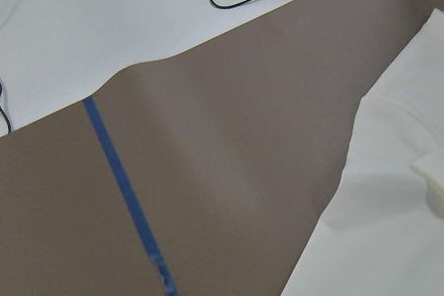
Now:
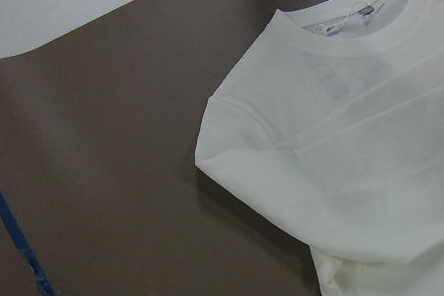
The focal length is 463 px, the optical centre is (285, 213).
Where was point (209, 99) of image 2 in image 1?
[361, 99]
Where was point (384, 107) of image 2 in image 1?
out of view
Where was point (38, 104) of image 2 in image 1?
[175, 106]
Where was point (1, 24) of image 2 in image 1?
[134, 47]
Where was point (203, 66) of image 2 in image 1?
[351, 68]
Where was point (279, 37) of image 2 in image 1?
[437, 37]
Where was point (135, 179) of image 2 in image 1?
[278, 184]
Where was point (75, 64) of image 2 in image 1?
[214, 68]
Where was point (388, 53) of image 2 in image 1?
out of view
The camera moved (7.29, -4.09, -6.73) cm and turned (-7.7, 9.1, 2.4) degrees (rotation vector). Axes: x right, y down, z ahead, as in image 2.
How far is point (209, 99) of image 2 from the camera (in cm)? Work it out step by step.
Match in image 1: (361, 99)
Lens distortion: small
Corrected for the turn = (361, 99) rotated by (7.7, -9.1, -2.4) degrees = (282, 30)
Parallax in x = 282 − 209 = 73 px
Pixels from centre = 282 − 285 = -3 px
Depth = (focal length × move right − pixels from centre × move ahead) / parallax = (463 × 7.29 − (-3) × (-6.73)) / 73 = (3375.27 − 20.19) / 73 = 3355.08 / 73 = 46.0 cm
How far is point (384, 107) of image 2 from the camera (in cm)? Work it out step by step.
Match in image 1: out of view, so can't triangulate
Depth ≈ 46.3 cm
